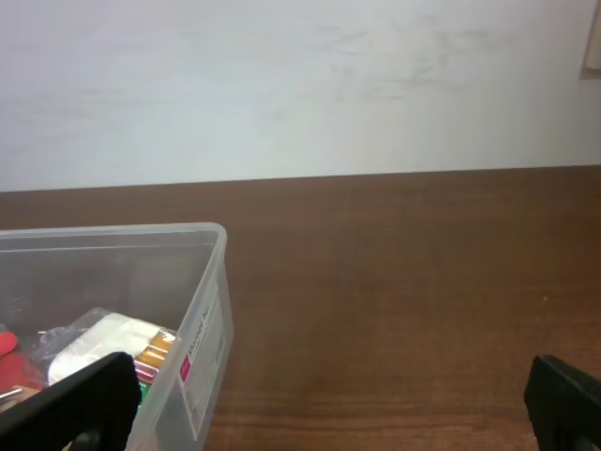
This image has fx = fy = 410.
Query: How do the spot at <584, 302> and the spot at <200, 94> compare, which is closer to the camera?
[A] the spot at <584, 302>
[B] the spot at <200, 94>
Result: A
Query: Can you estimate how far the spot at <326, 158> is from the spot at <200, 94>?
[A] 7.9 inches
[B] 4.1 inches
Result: A
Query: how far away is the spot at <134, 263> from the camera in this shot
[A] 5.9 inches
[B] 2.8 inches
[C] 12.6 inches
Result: C
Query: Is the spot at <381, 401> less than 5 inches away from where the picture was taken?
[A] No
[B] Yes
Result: A
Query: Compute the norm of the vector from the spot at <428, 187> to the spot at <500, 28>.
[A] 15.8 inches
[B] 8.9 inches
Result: B
